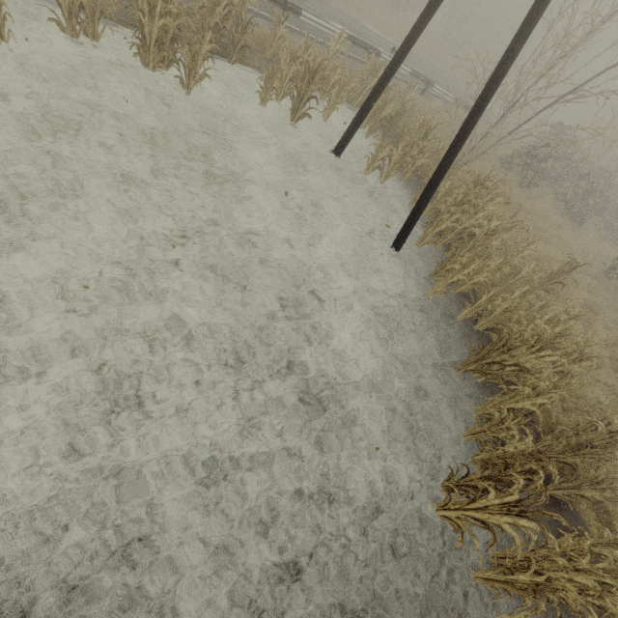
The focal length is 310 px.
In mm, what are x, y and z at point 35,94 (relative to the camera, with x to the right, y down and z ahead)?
(-5191, -4074, 5859)

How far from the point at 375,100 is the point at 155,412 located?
9.05m

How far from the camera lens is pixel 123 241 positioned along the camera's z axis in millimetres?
5090

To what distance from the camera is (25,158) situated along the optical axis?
508cm

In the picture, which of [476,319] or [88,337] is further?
[476,319]

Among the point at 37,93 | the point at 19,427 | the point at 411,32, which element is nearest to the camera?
the point at 19,427

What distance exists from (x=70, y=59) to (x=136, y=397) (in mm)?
7799

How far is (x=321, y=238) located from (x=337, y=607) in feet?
21.3

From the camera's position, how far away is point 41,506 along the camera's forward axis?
3133 millimetres

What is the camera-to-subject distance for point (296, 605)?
11.8ft

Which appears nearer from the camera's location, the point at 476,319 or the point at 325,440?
the point at 325,440

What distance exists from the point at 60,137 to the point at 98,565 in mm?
6653

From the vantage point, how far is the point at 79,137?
5.80m

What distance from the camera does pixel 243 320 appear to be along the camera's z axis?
17.4 feet

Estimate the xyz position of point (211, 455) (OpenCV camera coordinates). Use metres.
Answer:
(-1.27, 1.91, 4.03)

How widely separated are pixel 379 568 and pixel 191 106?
33.6 feet

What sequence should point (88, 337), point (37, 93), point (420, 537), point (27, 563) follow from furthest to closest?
point (37, 93) > point (420, 537) > point (88, 337) > point (27, 563)

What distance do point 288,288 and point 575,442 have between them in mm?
6674

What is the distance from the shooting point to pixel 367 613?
12.7ft

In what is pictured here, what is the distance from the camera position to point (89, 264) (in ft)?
15.3

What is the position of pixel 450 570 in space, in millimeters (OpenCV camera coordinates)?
(2107, 3890, 4602)

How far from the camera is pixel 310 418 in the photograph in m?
4.89

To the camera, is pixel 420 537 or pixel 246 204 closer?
pixel 420 537
